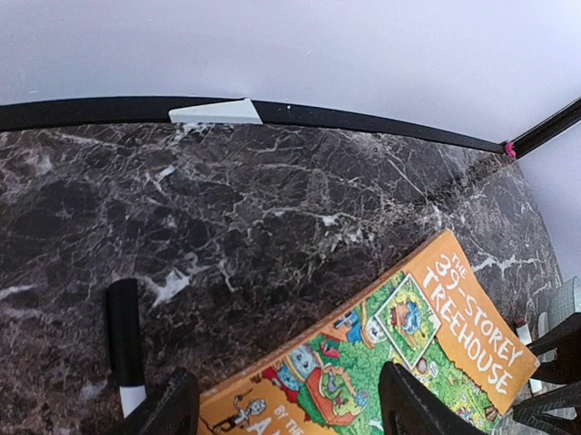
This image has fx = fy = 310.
Operator: Is the black marker at pixel (123, 336) within a radius of 3.5 cm around the gripper fingertips?
Robot: no
